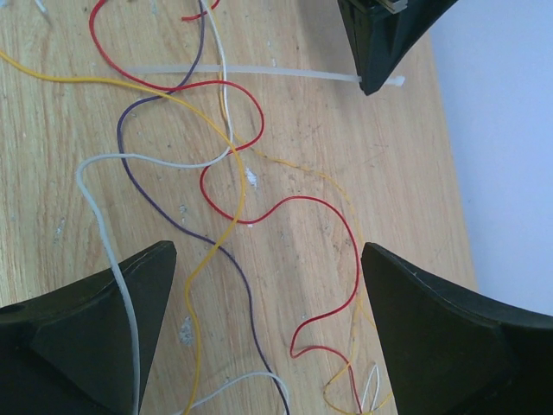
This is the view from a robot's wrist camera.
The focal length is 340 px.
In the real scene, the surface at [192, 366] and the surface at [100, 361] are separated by 13.2 cm, point to point.
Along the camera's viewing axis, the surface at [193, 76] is 23.2 cm out.
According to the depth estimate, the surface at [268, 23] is 29.0 cm from the camera.
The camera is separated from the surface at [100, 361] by 8.8 cm.
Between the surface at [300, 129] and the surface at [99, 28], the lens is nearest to the surface at [99, 28].
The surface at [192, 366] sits 20.8 cm from the camera.
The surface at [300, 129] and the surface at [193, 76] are 10.7 cm apart.
